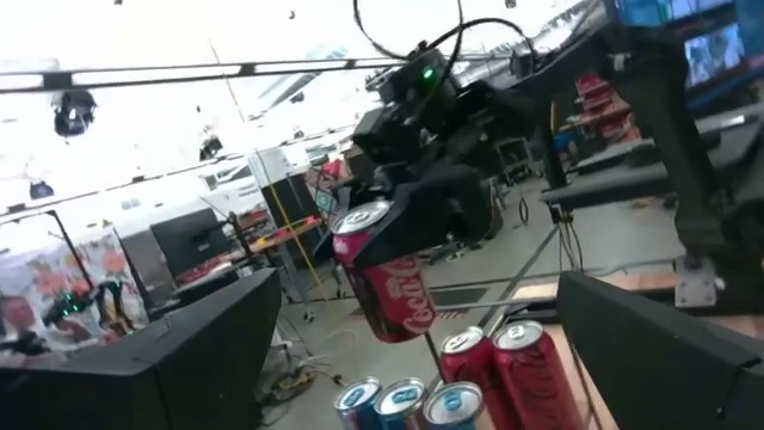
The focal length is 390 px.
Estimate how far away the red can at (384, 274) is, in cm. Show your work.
Real span ~ 12.7 cm
Edges: (353, 209), (414, 337)
Apparent span = sqrt((414 - 353)**2 + (337 - 209)**2) = 142 px
Distance = focal length * real span / apparent span = 390 * 12.7 / 142 = 34.9 cm
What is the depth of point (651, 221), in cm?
311.8
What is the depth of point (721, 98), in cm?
95.0
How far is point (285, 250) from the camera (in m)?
4.502
